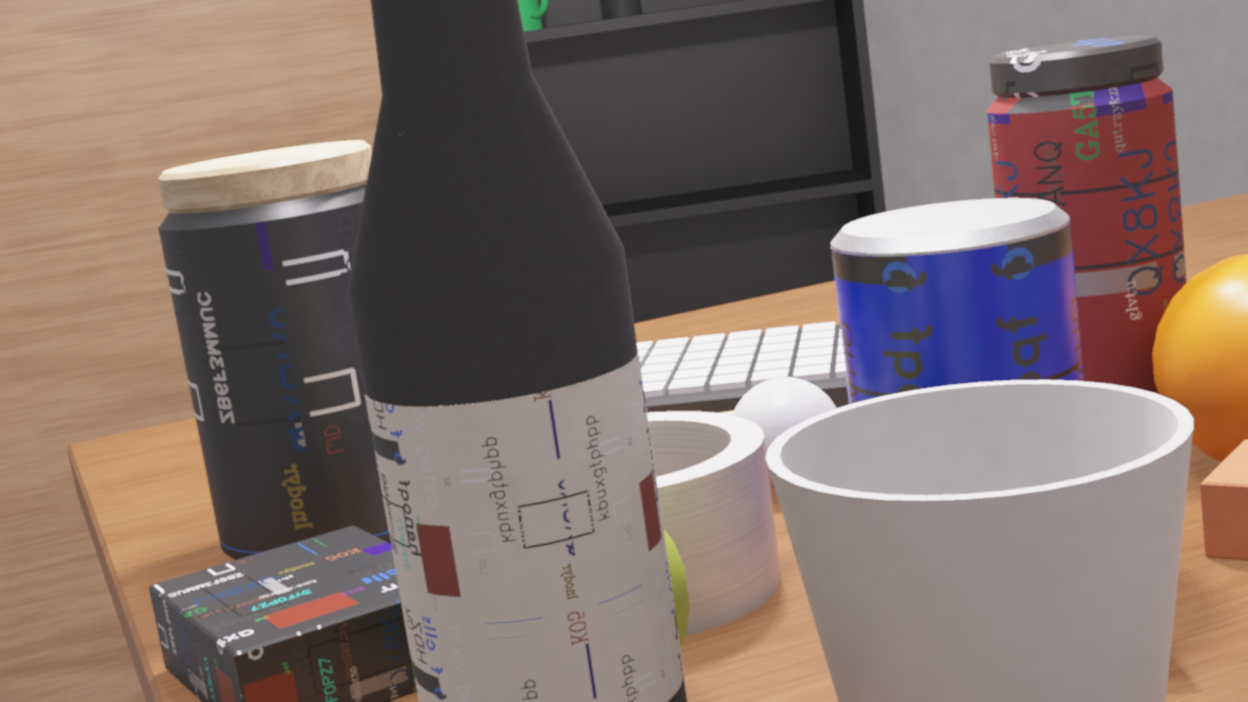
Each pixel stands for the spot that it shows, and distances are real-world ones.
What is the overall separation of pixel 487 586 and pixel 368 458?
0.924ft

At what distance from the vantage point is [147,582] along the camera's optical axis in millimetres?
638

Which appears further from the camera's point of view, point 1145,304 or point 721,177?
point 721,177

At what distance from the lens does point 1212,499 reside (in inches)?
19.89

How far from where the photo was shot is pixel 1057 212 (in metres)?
0.511

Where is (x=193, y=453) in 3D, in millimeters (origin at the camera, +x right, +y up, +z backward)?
(-217, -52, -840)

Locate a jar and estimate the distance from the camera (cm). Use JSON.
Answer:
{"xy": [274, 340], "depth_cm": 60.0}

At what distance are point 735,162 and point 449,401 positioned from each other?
2336 millimetres

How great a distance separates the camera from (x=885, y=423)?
406mm

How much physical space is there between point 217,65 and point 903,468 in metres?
1.357

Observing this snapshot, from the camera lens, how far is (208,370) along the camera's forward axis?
612 millimetres

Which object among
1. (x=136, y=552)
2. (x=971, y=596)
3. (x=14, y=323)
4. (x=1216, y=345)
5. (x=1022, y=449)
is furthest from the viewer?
(x=14, y=323)

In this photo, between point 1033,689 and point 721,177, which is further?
point 721,177

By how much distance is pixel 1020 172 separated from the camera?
61.3cm

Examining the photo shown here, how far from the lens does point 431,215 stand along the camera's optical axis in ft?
1.095

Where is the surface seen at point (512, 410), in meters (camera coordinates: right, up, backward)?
(-0.022, -0.012, -0.336)

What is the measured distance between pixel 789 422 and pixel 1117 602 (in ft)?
0.936

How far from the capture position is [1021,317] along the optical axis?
0.496 metres
